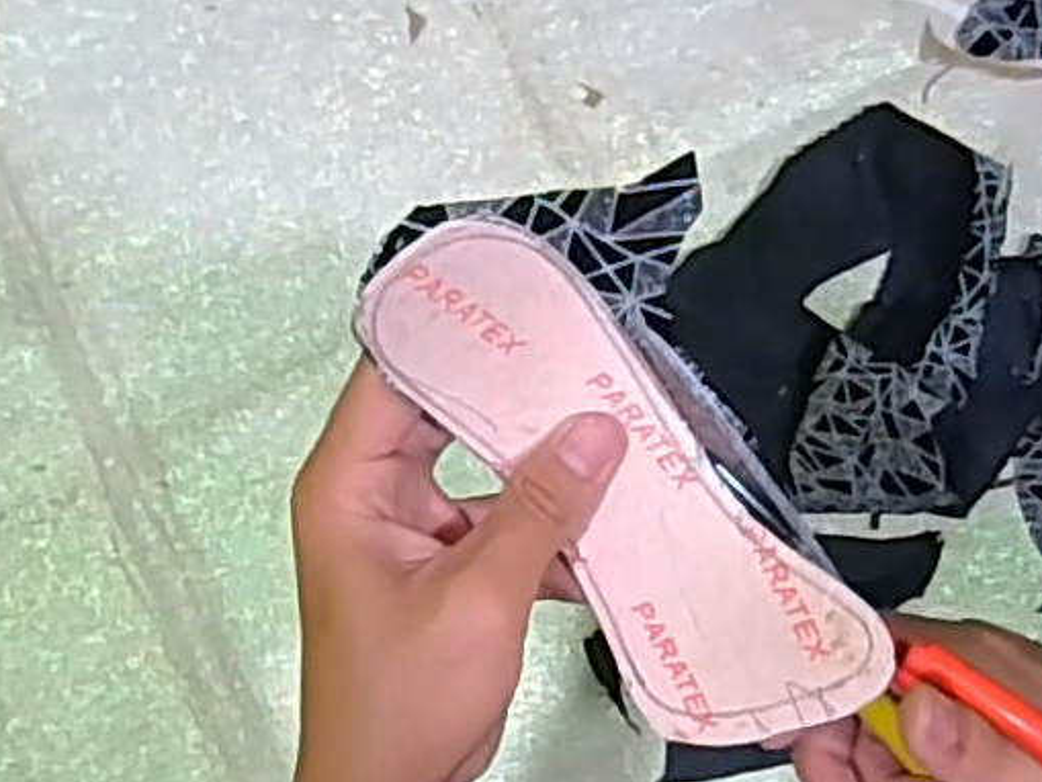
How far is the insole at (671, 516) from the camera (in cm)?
31.0
